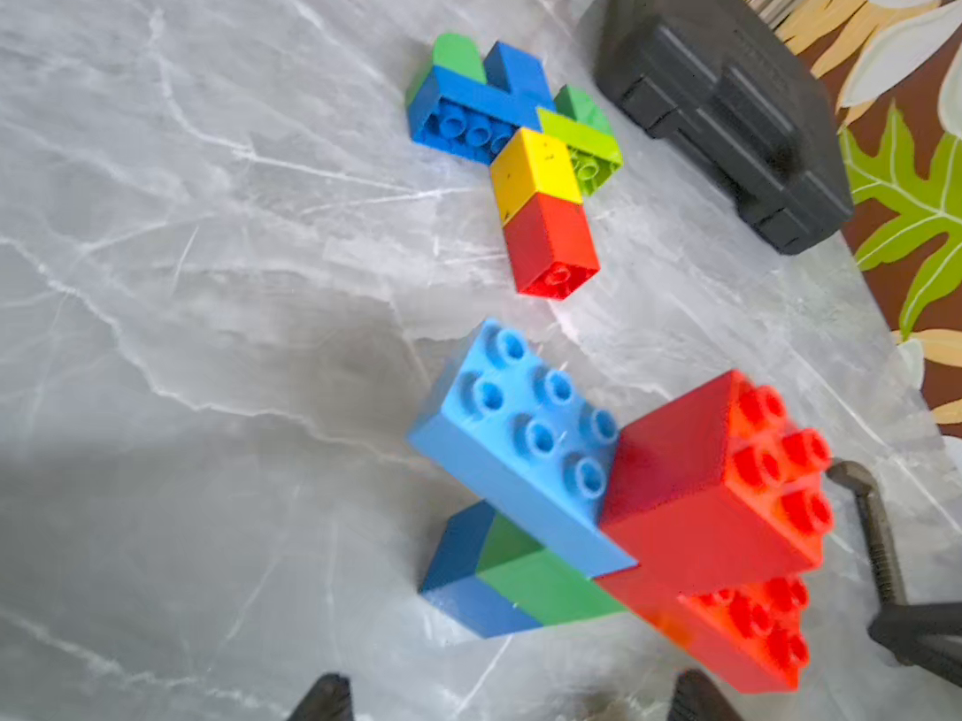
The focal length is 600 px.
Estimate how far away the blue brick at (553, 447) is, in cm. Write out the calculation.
True size ~ 3.5 cm
Endpoints: (504, 513), (588, 403)
Apparent size = sqrt((588 - 504)**2 + (513 - 403)**2) = 138 px
Distance = focal length * true size / apparent size = 600 * 3.5 / 138 = 15.2 cm
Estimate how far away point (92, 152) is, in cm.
20.9
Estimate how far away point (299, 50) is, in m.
0.284
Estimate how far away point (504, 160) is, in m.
0.321
